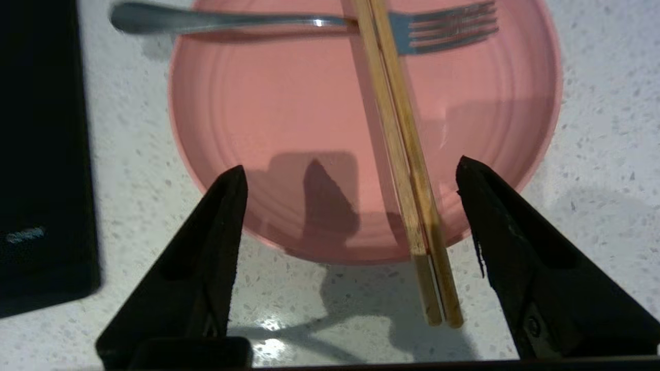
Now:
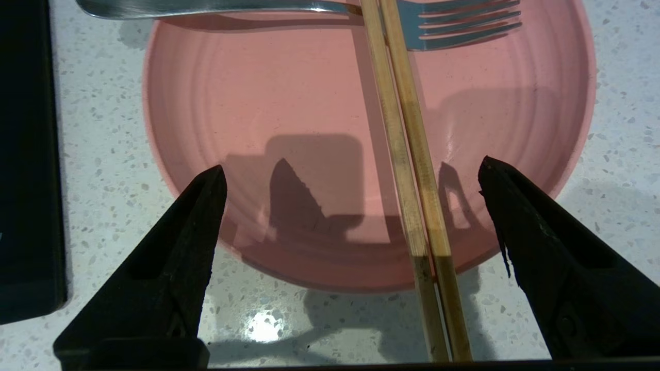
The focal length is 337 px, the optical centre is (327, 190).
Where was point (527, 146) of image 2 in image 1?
[507, 136]
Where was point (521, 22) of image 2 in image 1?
[497, 28]
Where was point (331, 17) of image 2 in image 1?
[331, 29]
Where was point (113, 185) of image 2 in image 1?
[139, 182]
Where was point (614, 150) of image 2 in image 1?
[585, 139]
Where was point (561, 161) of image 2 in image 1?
[536, 148]
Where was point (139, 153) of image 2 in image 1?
[162, 153]
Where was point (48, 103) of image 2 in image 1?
[80, 111]
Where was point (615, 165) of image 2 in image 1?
[586, 152]
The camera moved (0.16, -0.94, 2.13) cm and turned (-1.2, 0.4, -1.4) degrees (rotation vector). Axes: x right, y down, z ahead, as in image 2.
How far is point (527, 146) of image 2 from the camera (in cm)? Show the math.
In image 1: (507, 136)
Lens distortion: small
Without the rotation = (507, 136) rotated by (1.2, -0.4, 1.4) degrees = (506, 133)
Parallax in x = 506 - 527 = -21 px
Pixels from centre = 506 - 327 = 179 px
Depth = (focal length × move right - pixels from centre × move ahead) / parallax = (337 × 0.16 - 179 × 2.13) / (-21) = (53.92 - 381.27) / (-21) = -327.35 / (-21) = 15.6 cm
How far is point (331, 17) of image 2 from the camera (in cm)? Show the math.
In image 1: (331, 29)
Lens distortion: small
Without the rotation = (331, 29) rotated by (1.2, -0.4, 1.4) degrees = (333, 20)
Parallax in y = 20 - 17 = 3 px, too small to triangulate
Estimated depth ≈ 18.4 cm
